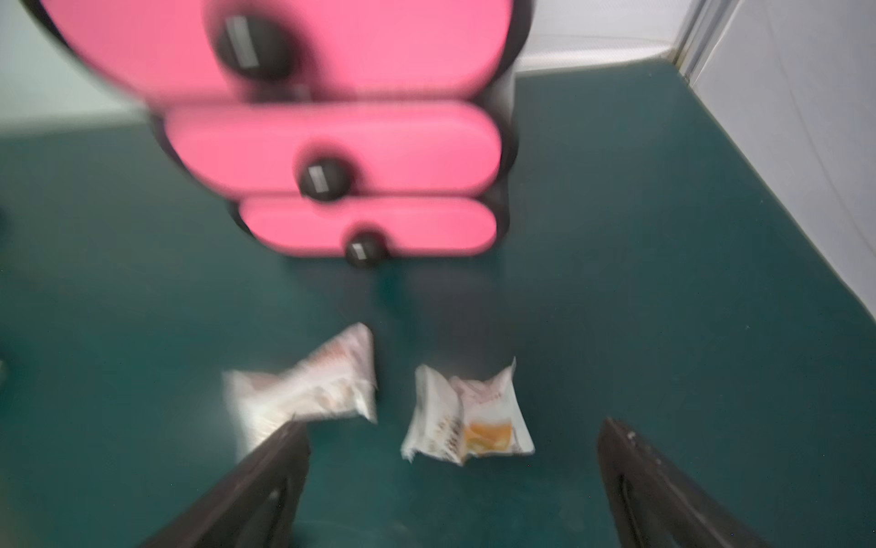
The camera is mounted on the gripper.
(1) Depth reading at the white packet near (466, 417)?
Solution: 0.174 metres
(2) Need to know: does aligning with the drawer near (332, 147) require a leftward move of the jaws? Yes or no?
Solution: Yes
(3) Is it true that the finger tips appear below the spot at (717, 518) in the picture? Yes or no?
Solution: No
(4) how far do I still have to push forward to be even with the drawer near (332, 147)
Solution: 0.112 metres
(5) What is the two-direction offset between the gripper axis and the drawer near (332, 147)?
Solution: 0.061 metres left, 0.069 metres up
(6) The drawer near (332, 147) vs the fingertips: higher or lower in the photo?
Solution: Higher
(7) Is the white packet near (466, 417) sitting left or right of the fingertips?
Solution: Right
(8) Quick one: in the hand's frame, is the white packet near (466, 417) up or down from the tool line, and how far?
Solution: 0.060 metres down
